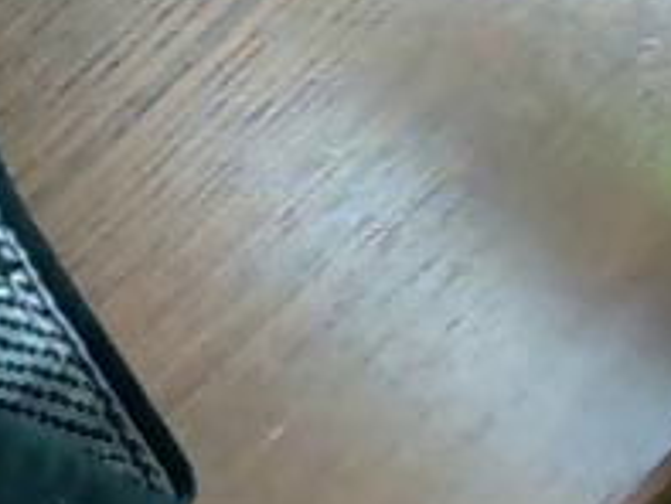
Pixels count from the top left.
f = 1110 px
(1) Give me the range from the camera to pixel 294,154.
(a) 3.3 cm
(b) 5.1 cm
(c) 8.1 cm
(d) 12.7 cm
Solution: d
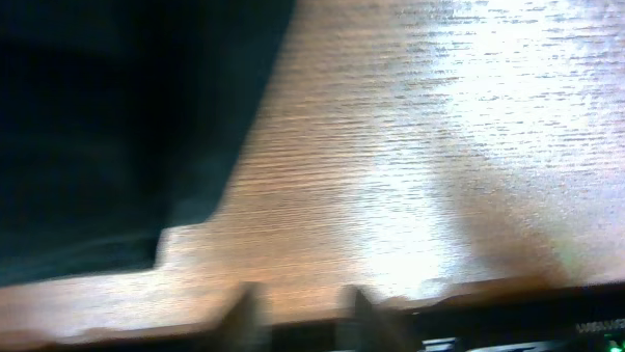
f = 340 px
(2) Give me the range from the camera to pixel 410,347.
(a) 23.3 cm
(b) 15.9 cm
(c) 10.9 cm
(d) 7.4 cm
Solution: d
